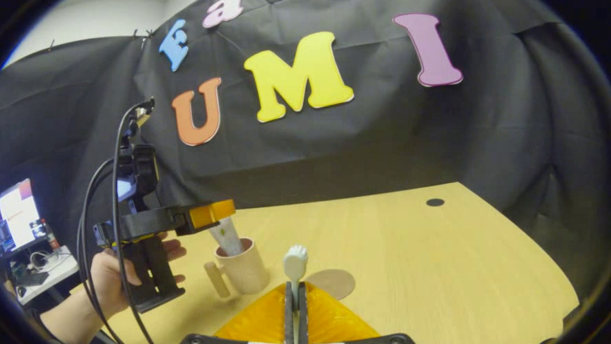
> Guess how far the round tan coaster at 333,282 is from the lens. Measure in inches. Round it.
I'd estimate 13 in.
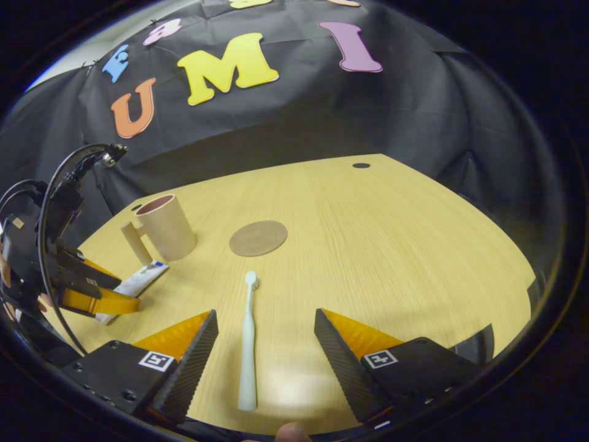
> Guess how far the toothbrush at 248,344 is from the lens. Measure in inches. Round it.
I'd estimate 5 in.
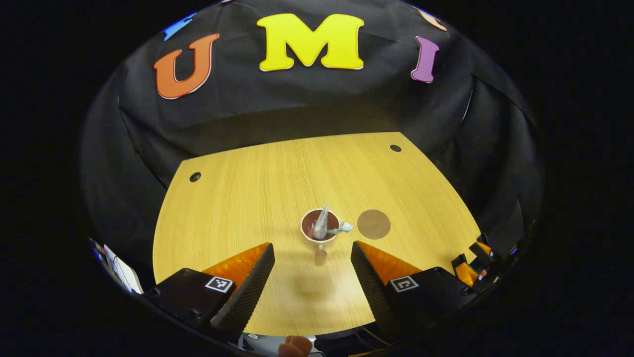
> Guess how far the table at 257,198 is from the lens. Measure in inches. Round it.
I'd estimate 16 in.
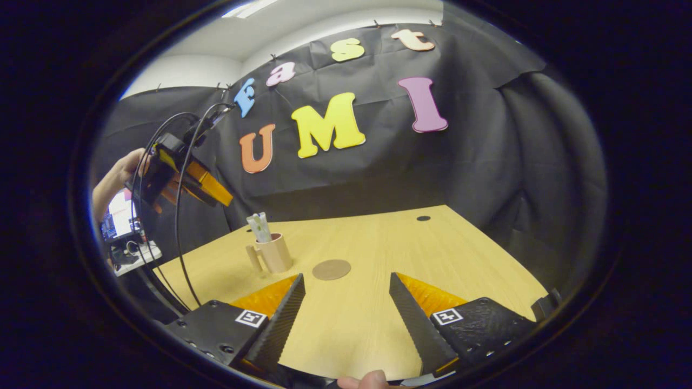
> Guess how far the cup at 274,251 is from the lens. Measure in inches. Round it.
I'd estimate 14 in.
